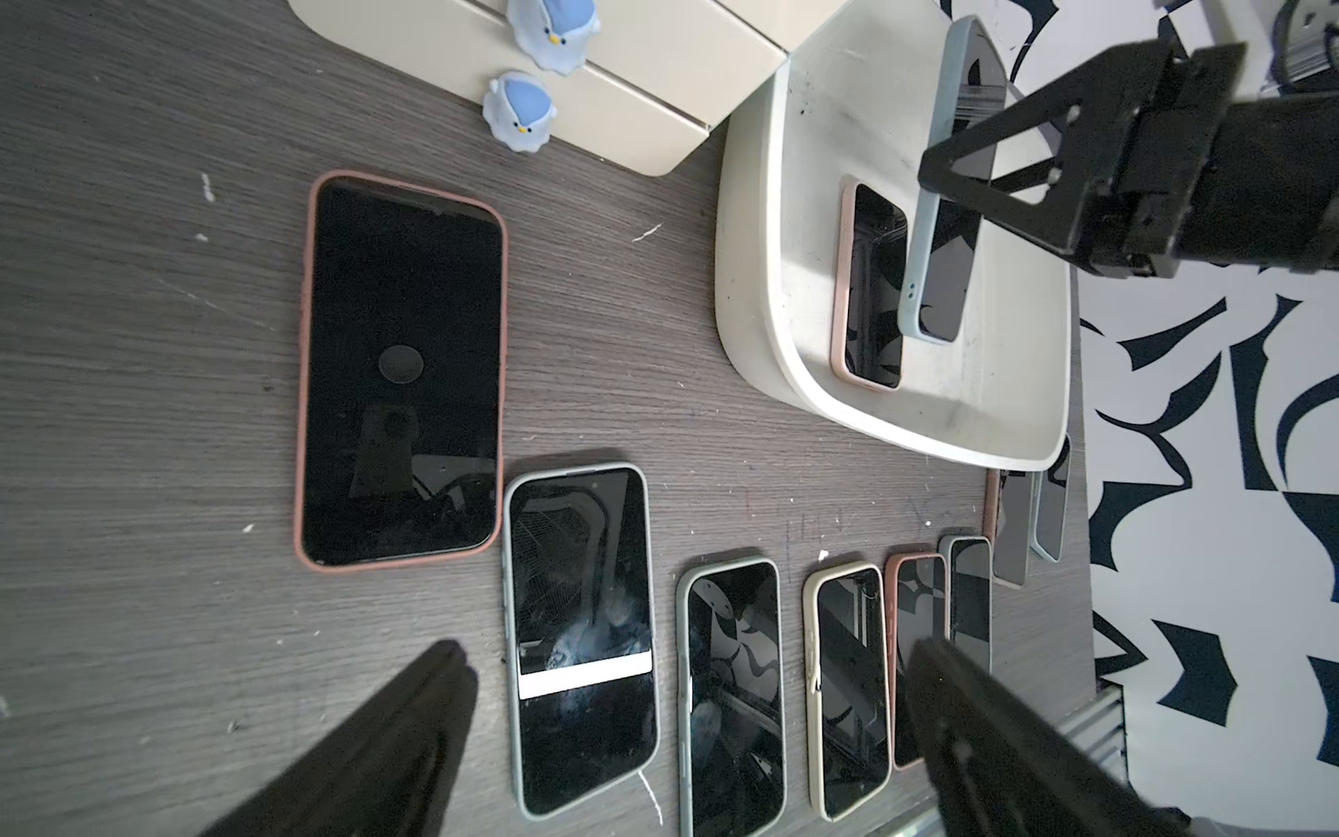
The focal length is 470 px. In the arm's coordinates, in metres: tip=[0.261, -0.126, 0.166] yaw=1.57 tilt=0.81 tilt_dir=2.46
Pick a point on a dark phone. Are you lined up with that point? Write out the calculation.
Dark phone: pixel (732, 612)
Where the gripper would land if lowered straight down: (506, 556)
Error right in the picture ≈ 0.133 m
Error up in the picture ≈ -0.043 m
Picture right, in the arm's axes = (cos(yaw), sin(yaw)) = (cos(1.57), sin(1.57)) = (0.001, 1.000)
Picture up, in the arm's axes = (-sin(yaw), cos(yaw)) = (-1.000, 0.001)
Move = error right × picture right + error up × picture up = 0.133 × (0.001, 1.000) + (-0.043) × (-1.000, 0.001) = (0.043, 0.133) m
Target = tip + move = (0.261, -0.126) + (0.043, 0.133) = (0.304, 0.007) m
Distance to move = √(0.043² + 0.133²) = 0.140 m
Lined up (within 0.02 m)? 0.140 ≥ 0.02, so no
